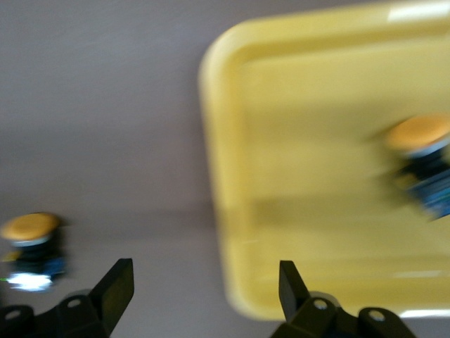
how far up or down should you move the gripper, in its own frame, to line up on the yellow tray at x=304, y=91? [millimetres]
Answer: up by 116mm
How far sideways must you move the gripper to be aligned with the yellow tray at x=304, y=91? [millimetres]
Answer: right by 75mm
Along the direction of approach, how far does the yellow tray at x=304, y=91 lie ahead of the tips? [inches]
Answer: 2.8in
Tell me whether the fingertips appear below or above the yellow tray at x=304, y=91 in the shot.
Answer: below
